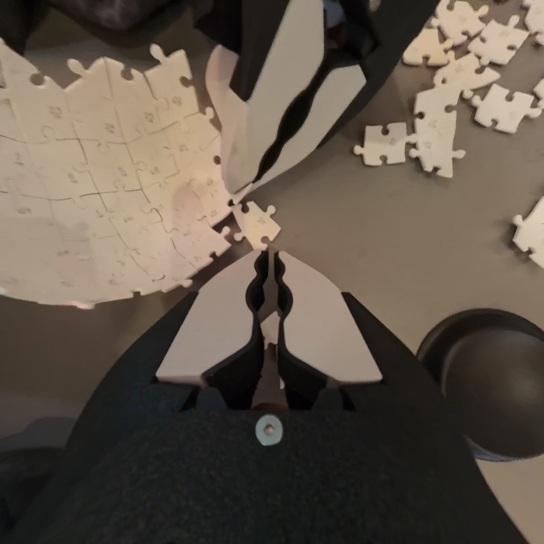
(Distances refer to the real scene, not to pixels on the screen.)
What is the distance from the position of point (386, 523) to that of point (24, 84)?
182 mm

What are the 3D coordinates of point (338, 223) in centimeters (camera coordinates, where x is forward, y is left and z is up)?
(15.7, -4.6, 3.3)

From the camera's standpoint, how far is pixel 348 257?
0.508 ft

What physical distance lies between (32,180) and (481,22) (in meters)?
0.29

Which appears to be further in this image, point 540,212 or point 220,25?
point 540,212

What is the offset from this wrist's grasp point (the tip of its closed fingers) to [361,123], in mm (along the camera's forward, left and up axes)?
(17, -63, 94)

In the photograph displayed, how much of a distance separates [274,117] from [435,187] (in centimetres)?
11.9

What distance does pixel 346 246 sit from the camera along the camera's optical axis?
15.5 cm

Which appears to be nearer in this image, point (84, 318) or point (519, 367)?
point (519, 367)

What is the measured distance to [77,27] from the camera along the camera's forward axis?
17.8 centimetres

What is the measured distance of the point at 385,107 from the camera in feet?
0.52

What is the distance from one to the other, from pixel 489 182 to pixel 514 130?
37 millimetres

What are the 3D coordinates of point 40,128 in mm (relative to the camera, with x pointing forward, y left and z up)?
(104, 105, 65)

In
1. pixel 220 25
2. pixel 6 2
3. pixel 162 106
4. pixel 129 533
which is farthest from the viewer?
pixel 6 2

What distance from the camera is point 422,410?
0.06 metres

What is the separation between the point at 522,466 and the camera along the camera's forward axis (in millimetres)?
139

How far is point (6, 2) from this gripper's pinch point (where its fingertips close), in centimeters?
24.5

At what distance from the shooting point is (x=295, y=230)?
0.519 ft

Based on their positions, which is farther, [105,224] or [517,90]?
[517,90]

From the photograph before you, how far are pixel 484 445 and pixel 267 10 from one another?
23.0 centimetres

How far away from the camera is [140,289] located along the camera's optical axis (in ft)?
0.40

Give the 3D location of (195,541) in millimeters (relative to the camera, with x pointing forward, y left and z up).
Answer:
(36, 12, -43)

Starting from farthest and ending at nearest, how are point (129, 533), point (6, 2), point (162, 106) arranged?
1. point (6, 2)
2. point (162, 106)
3. point (129, 533)

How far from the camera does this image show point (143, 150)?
13.4cm

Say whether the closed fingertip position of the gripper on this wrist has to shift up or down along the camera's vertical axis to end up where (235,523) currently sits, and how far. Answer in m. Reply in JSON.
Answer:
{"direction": "down", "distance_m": 0.052}

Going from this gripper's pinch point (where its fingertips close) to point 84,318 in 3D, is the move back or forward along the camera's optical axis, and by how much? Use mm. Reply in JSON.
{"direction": "forward", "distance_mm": 20}
